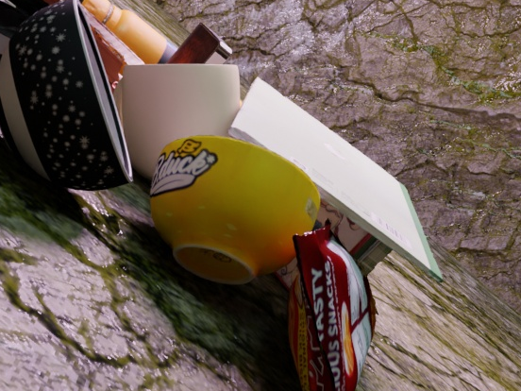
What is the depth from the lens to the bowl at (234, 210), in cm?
59.2
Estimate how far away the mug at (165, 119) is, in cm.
73.1
